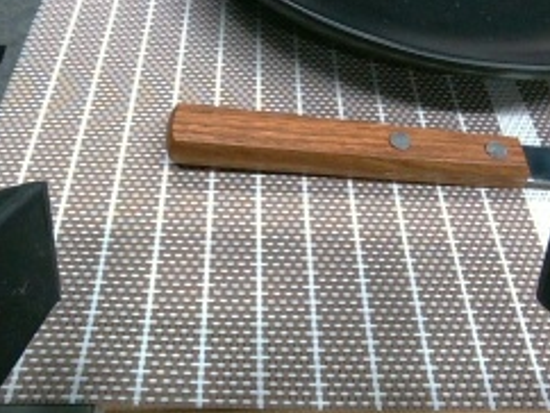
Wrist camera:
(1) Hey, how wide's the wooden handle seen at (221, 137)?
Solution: 1.5 centimeters
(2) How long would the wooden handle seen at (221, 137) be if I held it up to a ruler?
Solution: 9.6 centimeters
